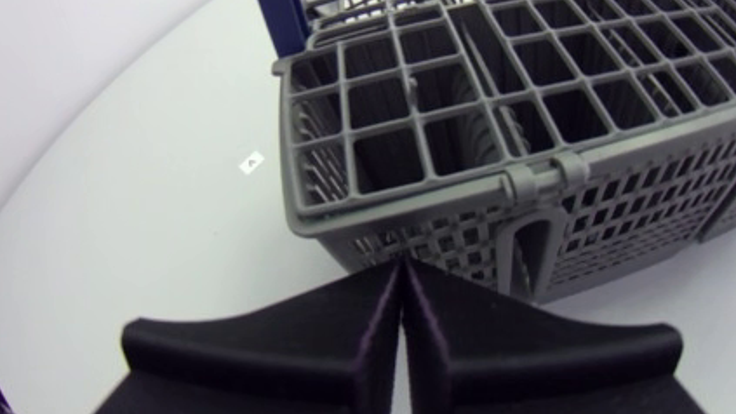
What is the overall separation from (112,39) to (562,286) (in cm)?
61.3

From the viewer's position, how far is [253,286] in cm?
22.7

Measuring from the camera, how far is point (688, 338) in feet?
0.448

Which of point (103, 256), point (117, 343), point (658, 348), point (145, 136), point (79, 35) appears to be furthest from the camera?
point (79, 35)

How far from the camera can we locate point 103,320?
0.246 meters

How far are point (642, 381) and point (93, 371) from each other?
32.2 cm

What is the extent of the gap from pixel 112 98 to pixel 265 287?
15.88 inches

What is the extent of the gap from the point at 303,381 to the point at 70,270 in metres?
0.368

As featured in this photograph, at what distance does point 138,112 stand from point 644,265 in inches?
18.90

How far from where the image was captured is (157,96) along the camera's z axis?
39.1 cm

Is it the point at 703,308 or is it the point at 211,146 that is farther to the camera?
the point at 211,146

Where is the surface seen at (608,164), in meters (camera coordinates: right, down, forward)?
(0.062, -0.010, 0.088)

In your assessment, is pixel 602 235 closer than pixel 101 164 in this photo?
Yes

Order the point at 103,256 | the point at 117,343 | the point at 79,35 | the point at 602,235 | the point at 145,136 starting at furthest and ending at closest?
the point at 79,35
the point at 145,136
the point at 103,256
the point at 117,343
the point at 602,235

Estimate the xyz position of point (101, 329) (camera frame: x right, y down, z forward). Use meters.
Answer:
(-0.204, 0.099, 0.242)

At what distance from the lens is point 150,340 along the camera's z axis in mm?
40

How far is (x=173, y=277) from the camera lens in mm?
248

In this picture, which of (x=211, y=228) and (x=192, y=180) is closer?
(x=211, y=228)

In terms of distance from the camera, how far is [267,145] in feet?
0.947

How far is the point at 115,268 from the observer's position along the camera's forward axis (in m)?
0.270

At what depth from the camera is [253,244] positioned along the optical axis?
0.243 meters

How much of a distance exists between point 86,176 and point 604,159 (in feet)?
1.515

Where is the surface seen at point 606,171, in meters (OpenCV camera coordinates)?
(0.063, -0.008, 0.091)
